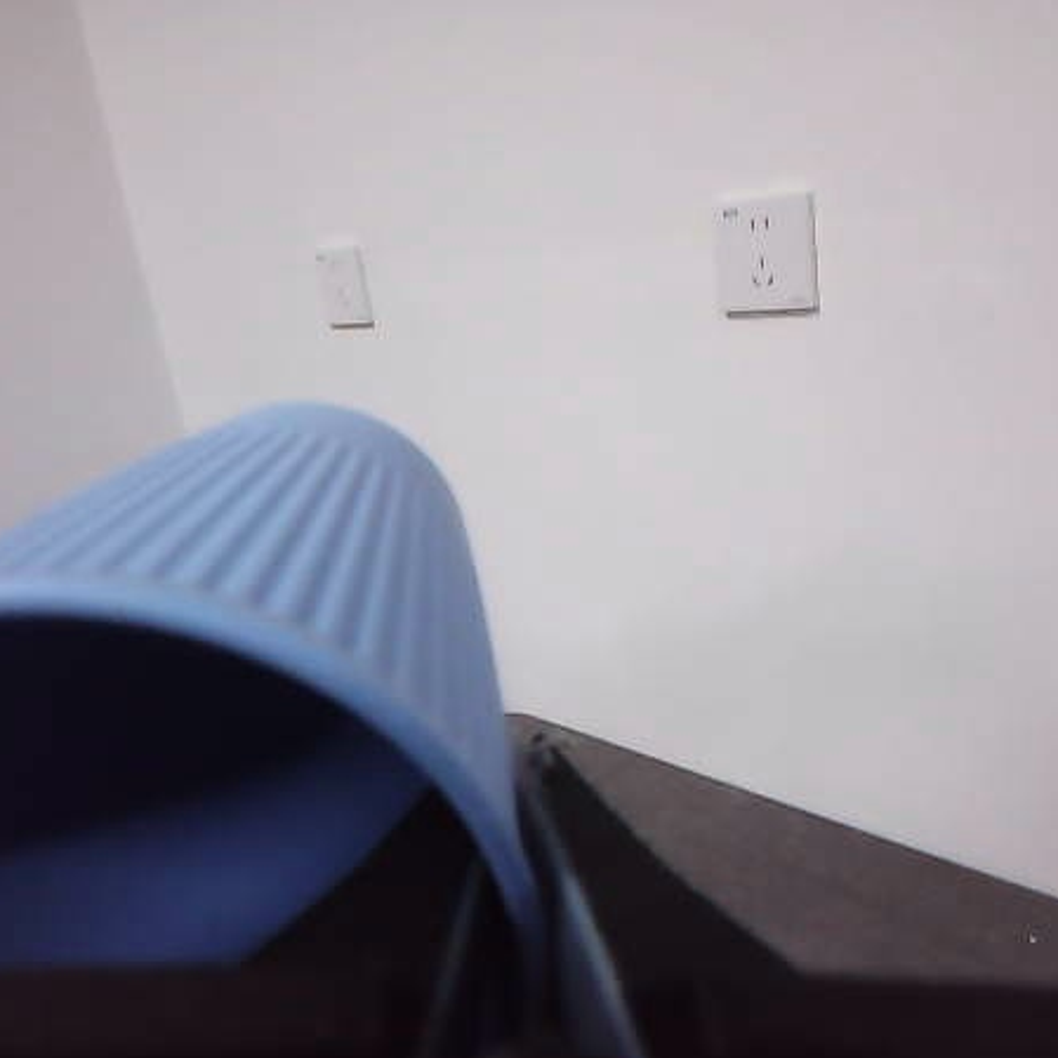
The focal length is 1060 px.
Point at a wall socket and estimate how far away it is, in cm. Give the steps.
Location: (764, 234)
Endpoints: (763, 197), (769, 313)
Span in the image = √((769 − 763)² + (313 − 197)²) = 116 px
Real span ≈ 8.3 cm
Distance from the camera = focal length × real span / span in the image = 1060 × 8.3 / 116 = 75.8 cm
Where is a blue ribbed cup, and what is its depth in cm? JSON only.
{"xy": [114, 743], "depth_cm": 16.3}
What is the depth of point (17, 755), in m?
0.147
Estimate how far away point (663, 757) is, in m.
1.063
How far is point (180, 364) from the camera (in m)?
1.384
